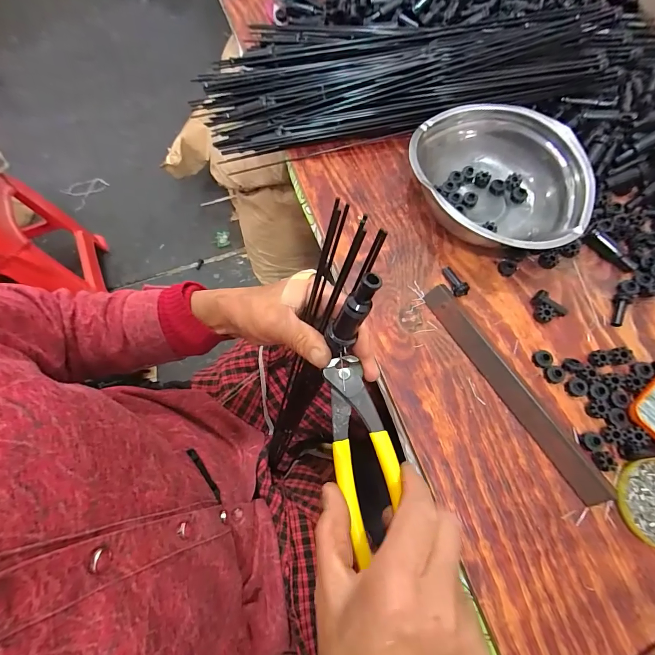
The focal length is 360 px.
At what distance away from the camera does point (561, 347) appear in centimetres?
41.7

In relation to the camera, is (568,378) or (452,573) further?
(568,378)

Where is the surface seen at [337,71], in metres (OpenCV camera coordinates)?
(0.013, -0.356, 0.509)

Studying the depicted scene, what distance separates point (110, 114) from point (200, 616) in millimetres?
2055

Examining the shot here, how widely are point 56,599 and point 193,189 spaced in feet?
5.07

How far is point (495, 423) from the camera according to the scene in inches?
15.05

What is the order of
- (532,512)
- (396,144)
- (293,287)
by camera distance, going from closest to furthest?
(293,287) < (532,512) < (396,144)

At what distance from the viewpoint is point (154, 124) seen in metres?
1.63

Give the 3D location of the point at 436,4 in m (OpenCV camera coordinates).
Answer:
(0.172, -0.510, 0.588)

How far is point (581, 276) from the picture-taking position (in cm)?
45.6

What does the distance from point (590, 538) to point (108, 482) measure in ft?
1.39

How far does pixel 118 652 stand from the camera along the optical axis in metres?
0.16

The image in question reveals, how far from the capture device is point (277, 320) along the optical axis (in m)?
0.28

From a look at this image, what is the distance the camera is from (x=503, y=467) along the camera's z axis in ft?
1.21

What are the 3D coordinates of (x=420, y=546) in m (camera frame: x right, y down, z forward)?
(0.050, 0.120, 0.192)

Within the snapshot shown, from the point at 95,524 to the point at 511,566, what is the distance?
354mm

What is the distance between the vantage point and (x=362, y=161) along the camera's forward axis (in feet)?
1.68

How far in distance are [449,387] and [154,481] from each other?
0.990 feet

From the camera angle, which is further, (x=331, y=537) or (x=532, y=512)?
(x=532, y=512)

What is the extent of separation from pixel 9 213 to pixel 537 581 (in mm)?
1265

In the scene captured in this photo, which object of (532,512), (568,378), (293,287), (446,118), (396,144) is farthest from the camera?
(396,144)

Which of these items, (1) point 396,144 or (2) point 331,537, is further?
(1) point 396,144

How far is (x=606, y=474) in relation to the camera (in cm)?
36.4
